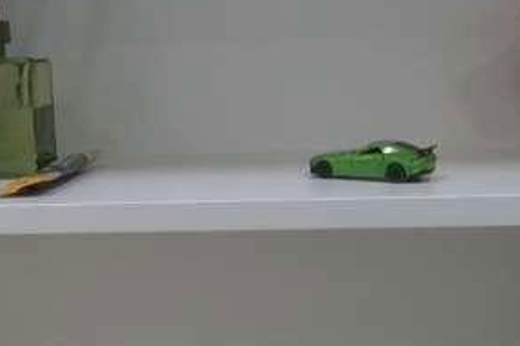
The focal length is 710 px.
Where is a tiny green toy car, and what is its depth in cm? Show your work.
Location: (385, 161)
Edges: (311, 162), (436, 162)
Apparent size = 436 - 311 = 125 px
True size ≈ 7.9 cm
Distance = focal length * true size / apparent size = 710 * 7.9 / 125 = 44.9 cm
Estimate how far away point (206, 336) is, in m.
0.68
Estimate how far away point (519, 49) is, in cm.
60.5
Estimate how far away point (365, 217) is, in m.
0.41
